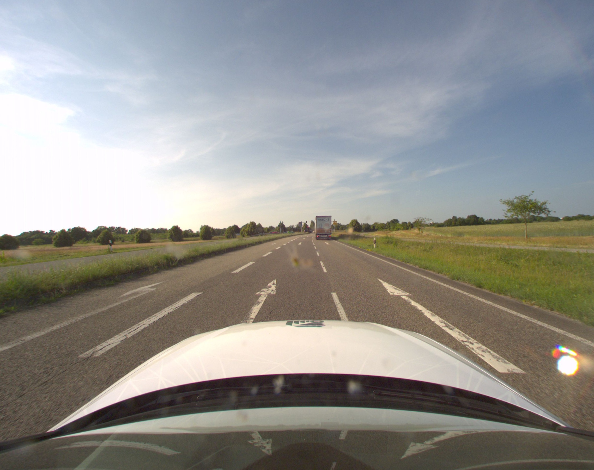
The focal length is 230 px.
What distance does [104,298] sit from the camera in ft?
18.8

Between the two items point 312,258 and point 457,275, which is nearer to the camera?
point 457,275

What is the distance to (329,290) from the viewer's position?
6.01 m

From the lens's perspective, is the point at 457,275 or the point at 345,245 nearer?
the point at 457,275

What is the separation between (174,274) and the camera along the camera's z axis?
869cm

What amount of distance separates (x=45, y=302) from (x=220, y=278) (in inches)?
153

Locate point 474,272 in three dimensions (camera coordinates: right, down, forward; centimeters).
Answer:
(560, 115, 726)

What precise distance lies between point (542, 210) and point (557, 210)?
131 cm

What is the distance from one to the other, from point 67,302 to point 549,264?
1605 centimetres

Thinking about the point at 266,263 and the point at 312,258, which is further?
the point at 312,258

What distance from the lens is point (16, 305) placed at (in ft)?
16.4

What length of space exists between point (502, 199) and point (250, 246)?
27.4 metres

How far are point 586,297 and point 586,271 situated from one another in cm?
490

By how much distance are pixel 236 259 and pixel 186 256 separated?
8.51 ft

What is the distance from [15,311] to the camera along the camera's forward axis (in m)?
4.82

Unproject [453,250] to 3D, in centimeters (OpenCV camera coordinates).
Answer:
(1038, 104, 1520)

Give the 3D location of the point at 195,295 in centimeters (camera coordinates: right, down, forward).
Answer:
(-247, 144, 575)

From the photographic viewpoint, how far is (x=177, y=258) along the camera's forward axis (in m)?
11.7

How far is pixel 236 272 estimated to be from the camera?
902cm

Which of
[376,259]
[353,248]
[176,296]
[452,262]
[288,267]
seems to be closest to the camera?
[176,296]

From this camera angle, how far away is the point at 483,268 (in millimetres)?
8604

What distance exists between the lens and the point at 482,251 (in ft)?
45.5

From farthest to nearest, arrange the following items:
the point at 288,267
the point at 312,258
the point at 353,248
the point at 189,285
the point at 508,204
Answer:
the point at 508,204 → the point at 353,248 → the point at 312,258 → the point at 288,267 → the point at 189,285
